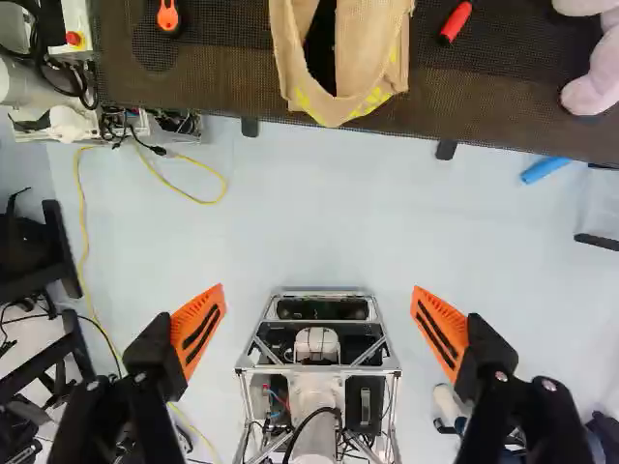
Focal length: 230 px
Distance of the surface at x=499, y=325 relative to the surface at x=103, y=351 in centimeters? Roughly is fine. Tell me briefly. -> That's roughly 245 cm.
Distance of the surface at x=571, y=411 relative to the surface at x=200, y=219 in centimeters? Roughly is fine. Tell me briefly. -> That's roughly 131 cm.
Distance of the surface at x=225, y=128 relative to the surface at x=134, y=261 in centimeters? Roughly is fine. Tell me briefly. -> That's roughly 90 cm.
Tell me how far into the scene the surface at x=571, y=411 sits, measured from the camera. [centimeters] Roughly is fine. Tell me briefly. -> Somewhere near 9 cm.
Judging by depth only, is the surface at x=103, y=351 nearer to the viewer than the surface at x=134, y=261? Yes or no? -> No.
